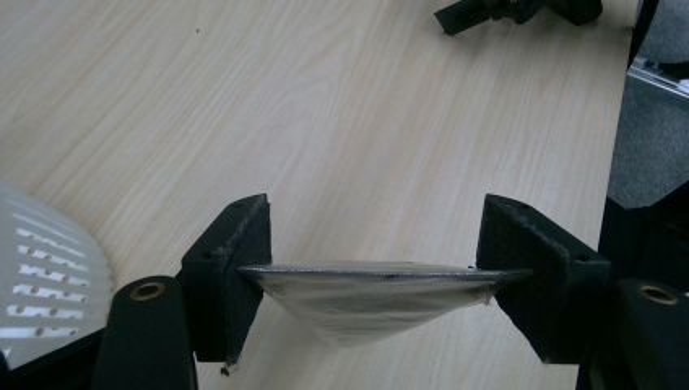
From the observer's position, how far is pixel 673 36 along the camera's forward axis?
4.079ft

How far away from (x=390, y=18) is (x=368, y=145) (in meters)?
0.133

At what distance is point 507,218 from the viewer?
0.088 meters

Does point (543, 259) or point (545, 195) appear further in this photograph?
point (545, 195)

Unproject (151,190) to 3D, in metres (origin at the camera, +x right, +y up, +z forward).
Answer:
(-0.133, 0.003, 0.242)

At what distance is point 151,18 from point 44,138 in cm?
12.9

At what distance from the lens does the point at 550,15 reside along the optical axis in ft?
1.092

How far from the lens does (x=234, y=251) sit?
7.5 cm

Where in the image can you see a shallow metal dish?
(374,288)

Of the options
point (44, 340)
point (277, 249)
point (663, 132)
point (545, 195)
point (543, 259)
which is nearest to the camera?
point (543, 259)

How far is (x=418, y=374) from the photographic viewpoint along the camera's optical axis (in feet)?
0.701

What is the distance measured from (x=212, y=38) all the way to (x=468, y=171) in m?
0.235

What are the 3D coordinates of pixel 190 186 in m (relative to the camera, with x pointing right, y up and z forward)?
(-0.107, 0.006, 0.245)

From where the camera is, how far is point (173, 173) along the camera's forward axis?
24.8 centimetres

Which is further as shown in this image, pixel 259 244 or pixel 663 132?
pixel 663 132

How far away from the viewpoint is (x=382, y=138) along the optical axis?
0.888 feet

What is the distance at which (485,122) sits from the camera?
28.3 cm

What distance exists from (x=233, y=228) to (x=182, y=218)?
0.177m
